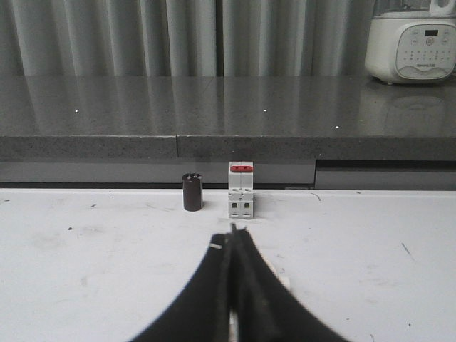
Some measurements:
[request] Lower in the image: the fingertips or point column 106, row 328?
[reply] point column 106, row 328
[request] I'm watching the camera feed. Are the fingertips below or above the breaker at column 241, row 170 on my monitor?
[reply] below
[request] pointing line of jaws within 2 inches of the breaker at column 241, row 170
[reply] no
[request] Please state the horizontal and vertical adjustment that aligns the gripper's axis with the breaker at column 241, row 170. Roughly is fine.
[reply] right: 2 centimeters / down: 11 centimeters
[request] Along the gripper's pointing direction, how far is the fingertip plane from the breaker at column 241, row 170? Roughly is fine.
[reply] 36 centimeters
